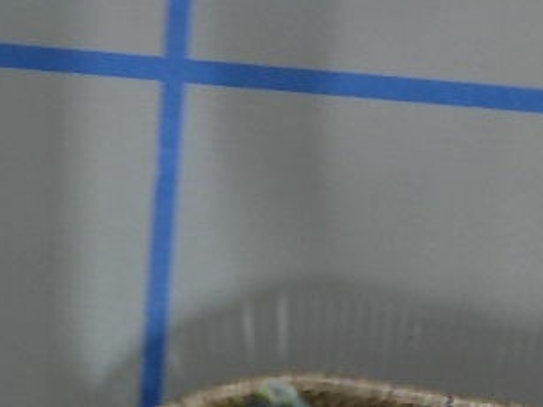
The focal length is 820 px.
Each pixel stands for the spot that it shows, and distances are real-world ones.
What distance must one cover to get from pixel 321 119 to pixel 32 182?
0.415ft

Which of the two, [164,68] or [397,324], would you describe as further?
[397,324]

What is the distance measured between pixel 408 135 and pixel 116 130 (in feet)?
0.407

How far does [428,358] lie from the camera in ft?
1.226

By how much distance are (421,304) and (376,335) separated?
23 millimetres

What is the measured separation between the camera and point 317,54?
13.61 inches

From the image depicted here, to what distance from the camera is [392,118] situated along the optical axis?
0.353 m

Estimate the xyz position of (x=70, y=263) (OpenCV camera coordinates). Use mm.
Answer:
(-88, 27, 354)

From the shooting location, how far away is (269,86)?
1.137 ft

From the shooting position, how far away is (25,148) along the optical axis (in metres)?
0.343

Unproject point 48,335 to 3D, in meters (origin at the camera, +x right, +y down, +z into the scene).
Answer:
(-0.098, 0.059, 0.359)

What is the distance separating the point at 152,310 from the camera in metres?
0.361

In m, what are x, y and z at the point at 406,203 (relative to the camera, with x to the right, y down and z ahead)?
(0.057, 0.000, 0.361)

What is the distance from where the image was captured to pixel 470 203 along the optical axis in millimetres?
363

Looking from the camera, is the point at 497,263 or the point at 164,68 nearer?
the point at 164,68

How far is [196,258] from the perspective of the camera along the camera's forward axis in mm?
358

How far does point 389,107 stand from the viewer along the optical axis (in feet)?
1.156

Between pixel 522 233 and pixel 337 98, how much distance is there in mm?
99

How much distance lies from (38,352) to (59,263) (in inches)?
1.66

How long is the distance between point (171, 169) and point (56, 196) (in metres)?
0.052
